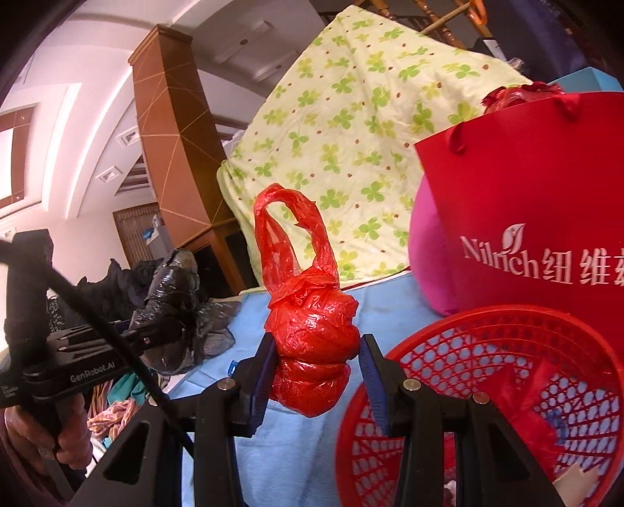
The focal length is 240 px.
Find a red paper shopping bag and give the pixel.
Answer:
(526, 194)

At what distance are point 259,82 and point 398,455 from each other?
419.6 centimetres

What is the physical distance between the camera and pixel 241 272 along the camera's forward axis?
1.256m

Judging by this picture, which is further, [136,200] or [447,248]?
[136,200]

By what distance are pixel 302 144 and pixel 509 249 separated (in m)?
1.080

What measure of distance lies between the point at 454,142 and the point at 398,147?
64.1 centimetres

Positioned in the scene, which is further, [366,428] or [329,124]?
[329,124]

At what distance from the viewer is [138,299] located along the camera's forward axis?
28.04 inches

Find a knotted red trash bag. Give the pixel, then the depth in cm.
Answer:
(307, 332), 10.6 cm

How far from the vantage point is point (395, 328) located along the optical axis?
48.2 centimetres

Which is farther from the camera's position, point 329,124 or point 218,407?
point 329,124

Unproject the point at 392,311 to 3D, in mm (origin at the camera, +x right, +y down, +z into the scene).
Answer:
(188, 89, 562)

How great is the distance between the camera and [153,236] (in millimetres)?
3949

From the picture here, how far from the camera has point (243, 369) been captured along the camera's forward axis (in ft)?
0.281

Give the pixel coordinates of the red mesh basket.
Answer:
[460,332]

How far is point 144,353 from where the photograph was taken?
15.0 centimetres

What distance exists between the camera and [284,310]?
116 mm

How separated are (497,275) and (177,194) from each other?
1441mm

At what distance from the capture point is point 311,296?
0.387 feet

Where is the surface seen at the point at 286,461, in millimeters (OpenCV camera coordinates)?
(-41, 264, 261)
